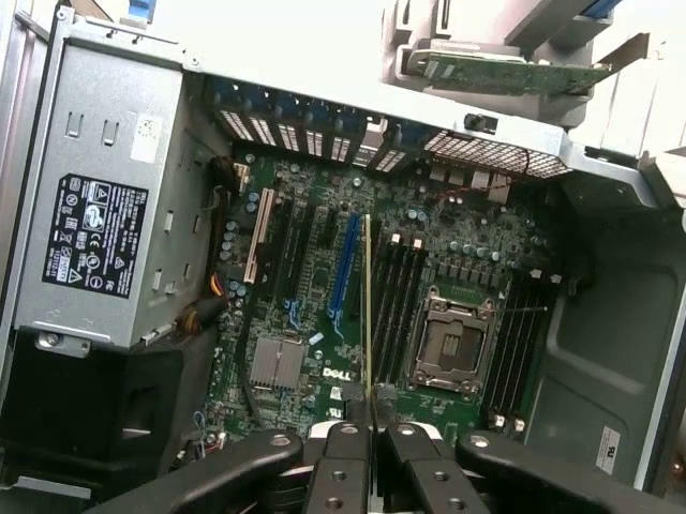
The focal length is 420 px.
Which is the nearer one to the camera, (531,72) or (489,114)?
(489,114)

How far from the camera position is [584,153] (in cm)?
26.9

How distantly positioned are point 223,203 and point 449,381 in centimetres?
26.3

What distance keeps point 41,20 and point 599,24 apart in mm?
500

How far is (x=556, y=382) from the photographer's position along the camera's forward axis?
37.8cm

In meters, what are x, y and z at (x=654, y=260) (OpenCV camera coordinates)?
(0.221, -0.001, 0.296)

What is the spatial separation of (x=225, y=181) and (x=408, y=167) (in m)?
0.17

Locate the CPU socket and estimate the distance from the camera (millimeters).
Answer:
(451, 343), 397 millimeters

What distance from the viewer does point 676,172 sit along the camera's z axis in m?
0.25

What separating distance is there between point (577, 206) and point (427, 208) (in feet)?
0.41

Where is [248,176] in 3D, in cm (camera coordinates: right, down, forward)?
(-8.4, -7.7, 37.7)

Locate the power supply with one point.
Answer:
[97, 235]

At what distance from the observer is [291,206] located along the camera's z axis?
1.243ft

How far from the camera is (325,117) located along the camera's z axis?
274 millimetres

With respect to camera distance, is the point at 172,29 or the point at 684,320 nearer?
the point at 684,320

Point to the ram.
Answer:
[368,306]

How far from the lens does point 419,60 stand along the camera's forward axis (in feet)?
1.12

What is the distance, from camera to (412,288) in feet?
1.29

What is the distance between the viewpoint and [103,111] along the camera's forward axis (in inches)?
9.19
